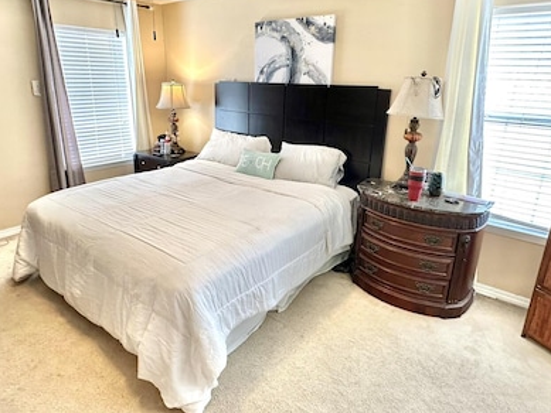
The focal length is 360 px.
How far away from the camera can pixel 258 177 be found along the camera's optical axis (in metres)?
3.14

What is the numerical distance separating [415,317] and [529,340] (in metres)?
0.65

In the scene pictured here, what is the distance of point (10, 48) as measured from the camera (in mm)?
3212

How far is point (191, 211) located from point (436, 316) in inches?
70.0

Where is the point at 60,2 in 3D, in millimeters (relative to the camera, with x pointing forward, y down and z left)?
(3445, -2047, 2145)

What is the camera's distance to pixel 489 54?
2.39 m

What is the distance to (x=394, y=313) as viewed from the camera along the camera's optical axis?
2526 mm

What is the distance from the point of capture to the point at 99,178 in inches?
164

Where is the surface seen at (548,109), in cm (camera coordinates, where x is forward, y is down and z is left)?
(231, -63, -175)

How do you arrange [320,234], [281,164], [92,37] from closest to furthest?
[320,234]
[281,164]
[92,37]

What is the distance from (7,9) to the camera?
3128 millimetres

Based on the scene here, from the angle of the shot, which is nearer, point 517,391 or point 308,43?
point 517,391

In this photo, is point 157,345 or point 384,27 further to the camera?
point 384,27

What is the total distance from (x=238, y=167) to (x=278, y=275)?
141 cm

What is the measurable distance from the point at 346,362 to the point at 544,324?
1198 mm

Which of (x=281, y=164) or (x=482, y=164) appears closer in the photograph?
(x=482, y=164)

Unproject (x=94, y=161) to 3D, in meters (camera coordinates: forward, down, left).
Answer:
(4.10, -0.53, 2.09)

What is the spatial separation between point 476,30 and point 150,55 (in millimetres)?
3570

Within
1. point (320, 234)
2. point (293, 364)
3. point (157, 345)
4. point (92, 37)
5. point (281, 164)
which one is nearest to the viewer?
point (157, 345)

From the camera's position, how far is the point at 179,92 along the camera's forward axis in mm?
3978

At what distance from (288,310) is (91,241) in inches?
52.3

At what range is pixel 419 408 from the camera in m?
1.81

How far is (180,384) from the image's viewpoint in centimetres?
168
